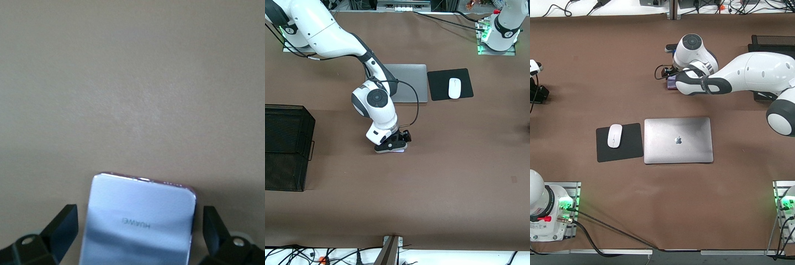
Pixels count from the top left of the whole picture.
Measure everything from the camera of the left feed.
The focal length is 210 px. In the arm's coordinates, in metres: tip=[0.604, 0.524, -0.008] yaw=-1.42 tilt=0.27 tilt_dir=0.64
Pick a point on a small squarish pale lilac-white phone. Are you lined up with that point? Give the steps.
Small squarish pale lilac-white phone: at (138, 226)
Where the gripper would land: (142, 211)
Error right in the picture ~ 0.000 m
Error up in the picture ~ -0.009 m
Picture right, in the arm's axes = (cos(yaw), sin(yaw)) = (cos(-1.42), sin(-1.42)) = (0.150, -0.989)
Picture up, in the arm's axes = (-sin(yaw), cos(yaw)) = (0.989, 0.150)
Move = error right * picture right + error up * picture up = 0.000 * (0.150, -0.989) + (-0.009) * (0.989, 0.150) = (-0.009, -0.001) m
Goal = tip + move = (0.604, 0.524) + (-0.009, -0.001) = (0.595, 0.523) m
Distance to move = sqrt((-0.009)**2 + (-0.001)**2) = 0.009 m
Lined up (within 0.02 m)? 0.009 < 0.02, so yes
